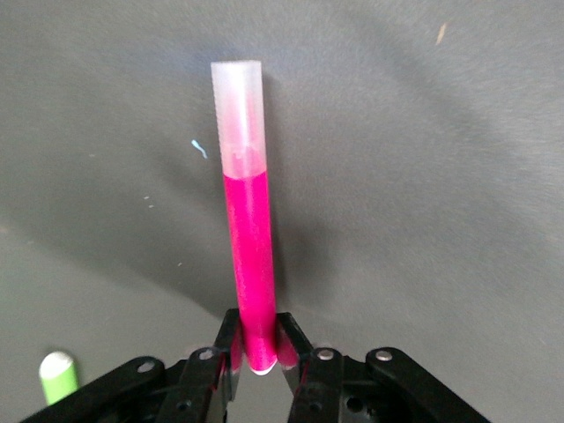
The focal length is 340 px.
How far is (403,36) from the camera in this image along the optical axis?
4.24 inches

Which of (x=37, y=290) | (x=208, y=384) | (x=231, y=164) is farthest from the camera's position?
(x=37, y=290)

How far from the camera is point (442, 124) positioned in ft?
0.385

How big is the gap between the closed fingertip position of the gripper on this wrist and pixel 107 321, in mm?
89

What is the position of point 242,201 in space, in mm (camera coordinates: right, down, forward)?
(-15, -5, 121)

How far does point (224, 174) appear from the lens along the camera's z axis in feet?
0.399

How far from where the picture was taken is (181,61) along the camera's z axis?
12.0 centimetres

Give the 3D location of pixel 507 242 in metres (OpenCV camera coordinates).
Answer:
(0.087, 0.011, 0.133)

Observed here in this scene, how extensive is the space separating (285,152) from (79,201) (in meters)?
0.097

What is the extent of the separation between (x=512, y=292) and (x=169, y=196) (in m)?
0.150

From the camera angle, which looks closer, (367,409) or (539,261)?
(367,409)

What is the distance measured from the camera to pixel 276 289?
0.521 feet

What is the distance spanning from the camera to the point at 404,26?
10.6 centimetres

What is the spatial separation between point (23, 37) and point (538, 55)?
176mm

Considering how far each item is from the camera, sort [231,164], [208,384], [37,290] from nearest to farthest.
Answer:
[208,384] < [231,164] < [37,290]

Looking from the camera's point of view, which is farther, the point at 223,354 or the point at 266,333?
the point at 266,333

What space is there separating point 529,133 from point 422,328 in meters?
0.092

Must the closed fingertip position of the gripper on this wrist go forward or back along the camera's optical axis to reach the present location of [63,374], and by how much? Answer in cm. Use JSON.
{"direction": "forward", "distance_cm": 3.7}

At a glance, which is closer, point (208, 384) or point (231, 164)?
point (208, 384)

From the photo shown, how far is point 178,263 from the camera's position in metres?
0.160

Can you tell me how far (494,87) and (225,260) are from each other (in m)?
0.123

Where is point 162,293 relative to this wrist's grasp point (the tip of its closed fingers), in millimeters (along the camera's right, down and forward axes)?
(-51, -23, 6)

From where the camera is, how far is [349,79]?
0.379 feet

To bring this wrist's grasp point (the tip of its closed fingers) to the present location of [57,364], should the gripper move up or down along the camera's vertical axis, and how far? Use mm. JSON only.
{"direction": "down", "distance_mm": 25}

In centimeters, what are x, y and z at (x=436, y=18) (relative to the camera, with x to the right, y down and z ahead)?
(4.7, -6.1, 10.4)

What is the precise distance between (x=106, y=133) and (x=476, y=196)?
14.6cm

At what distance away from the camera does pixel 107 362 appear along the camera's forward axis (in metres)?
0.200
